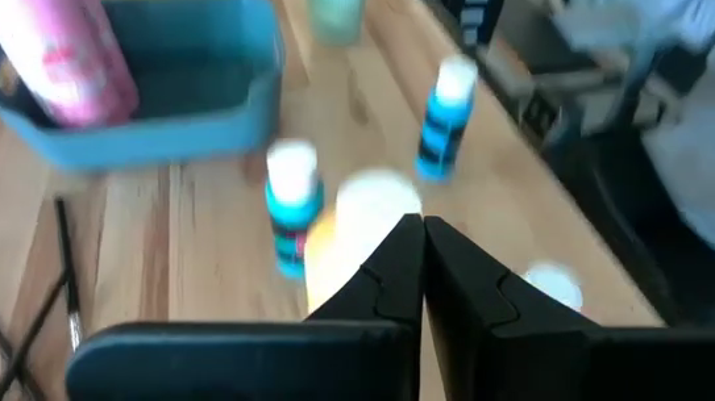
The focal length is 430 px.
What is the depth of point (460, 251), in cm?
8.3
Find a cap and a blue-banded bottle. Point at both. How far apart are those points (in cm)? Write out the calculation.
Cap: at (457, 70), depth ≈ 30.2 cm
Blue-banded bottle: at (452, 96), depth ≈ 30.5 cm
Offset across the image ≈ 1.8 cm
Depth offset = 30.5 − 30.2 = 0.3 cm
Distance = √(offset across the image² + depth offset²) = √(1.8² + 0.3²) = 1.8 cm
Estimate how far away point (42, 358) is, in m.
0.24
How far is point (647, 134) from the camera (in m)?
0.70
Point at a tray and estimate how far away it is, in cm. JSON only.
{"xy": [200, 38], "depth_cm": 40.4}
